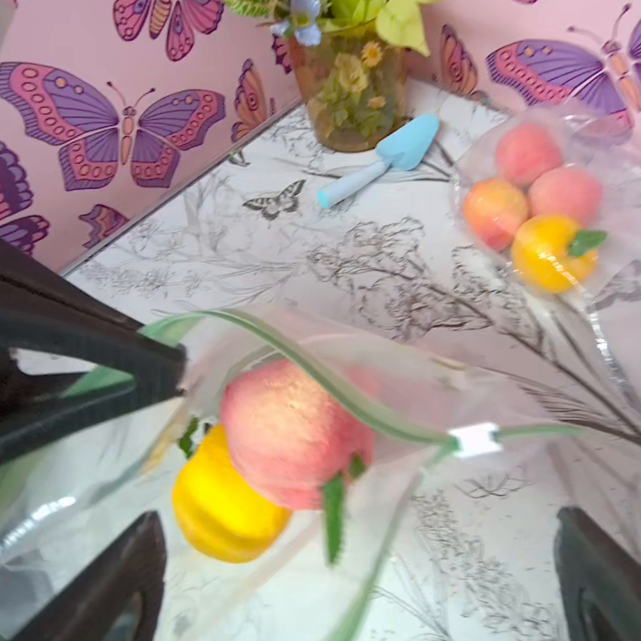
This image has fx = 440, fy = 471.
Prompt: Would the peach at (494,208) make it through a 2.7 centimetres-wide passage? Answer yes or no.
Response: No

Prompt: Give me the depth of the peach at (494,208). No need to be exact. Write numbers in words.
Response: Forty-four centimetres

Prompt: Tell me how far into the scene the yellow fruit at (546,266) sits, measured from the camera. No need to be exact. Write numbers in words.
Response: Forty-one centimetres

